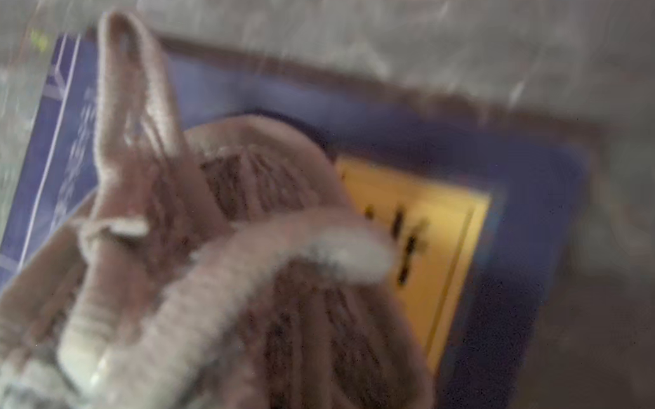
What depth would a depth sensor at the camera report for the spot at pixel (640, 231)? Report lengths in m. A rough figure will do. Approximately 0.10 meters.
Where along the depth axis is the spot at pixel (547, 9), counting from the camera? Report lengths in m. A rough figure will do. Approximately 0.11 meters.
is the spot at pixel (36, 96) more distant from the lens than the spot at pixel (500, 236) Yep.
What is the true 3D distance from the spot at pixel (547, 9) to the spot at pixel (36, 96)? Report lengths in m. A rough figure will do. Approximately 0.14 meters.
